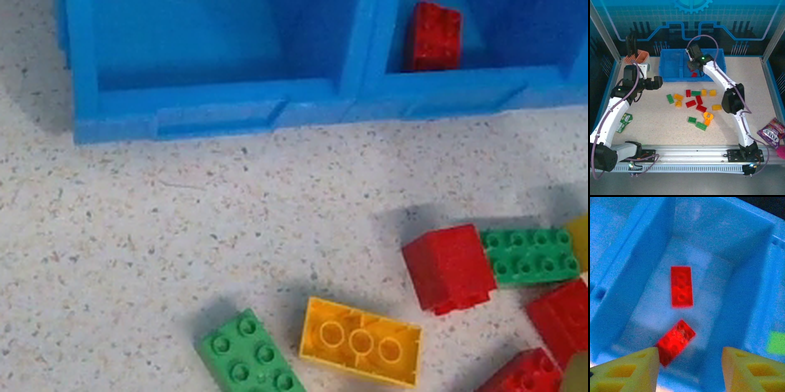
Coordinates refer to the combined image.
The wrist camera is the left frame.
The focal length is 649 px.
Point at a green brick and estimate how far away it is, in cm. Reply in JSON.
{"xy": [259, 379], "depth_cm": 31.6}
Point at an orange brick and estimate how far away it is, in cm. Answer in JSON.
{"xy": [361, 342], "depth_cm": 33.9}
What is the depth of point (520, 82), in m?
0.385
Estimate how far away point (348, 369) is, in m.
0.325
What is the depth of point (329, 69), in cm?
35.8
